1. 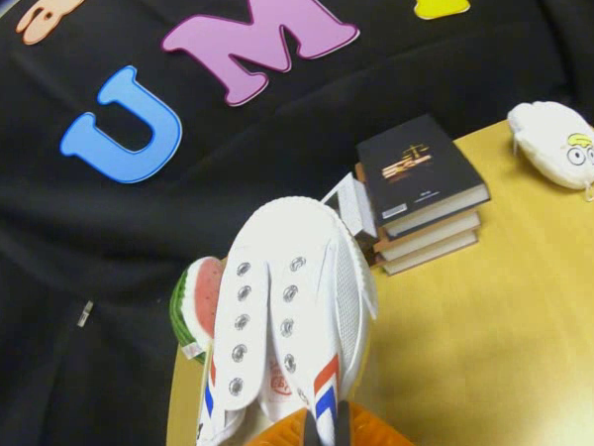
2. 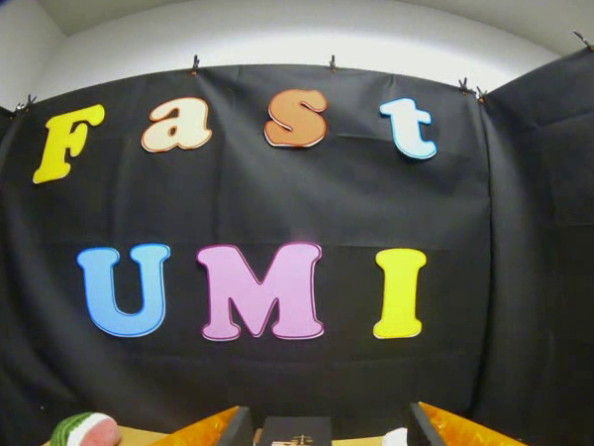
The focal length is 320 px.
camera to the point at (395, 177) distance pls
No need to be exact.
I'd estimate 104 cm.

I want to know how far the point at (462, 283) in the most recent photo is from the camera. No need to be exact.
Around 97 cm.

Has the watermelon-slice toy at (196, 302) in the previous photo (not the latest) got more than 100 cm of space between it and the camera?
no

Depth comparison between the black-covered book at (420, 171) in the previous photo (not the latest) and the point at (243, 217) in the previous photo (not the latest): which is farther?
The point at (243, 217) in the previous photo (not the latest) is deeper.

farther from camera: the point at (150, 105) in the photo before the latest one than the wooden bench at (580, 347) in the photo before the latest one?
yes

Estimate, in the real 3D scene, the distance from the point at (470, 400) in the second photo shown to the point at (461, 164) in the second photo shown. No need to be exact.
Looks like 101 cm.

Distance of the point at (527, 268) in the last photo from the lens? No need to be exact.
It's about 92 cm away.

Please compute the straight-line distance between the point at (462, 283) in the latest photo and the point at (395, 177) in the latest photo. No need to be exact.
It's about 47 cm.

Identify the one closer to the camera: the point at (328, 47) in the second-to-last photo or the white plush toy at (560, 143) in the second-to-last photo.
The white plush toy at (560, 143) in the second-to-last photo is in front.

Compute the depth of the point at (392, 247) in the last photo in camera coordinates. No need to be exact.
The point at (392, 247) in the last photo sits about 98 cm away.

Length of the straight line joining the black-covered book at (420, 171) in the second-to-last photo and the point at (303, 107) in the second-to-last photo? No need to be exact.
Estimated: 37 cm.

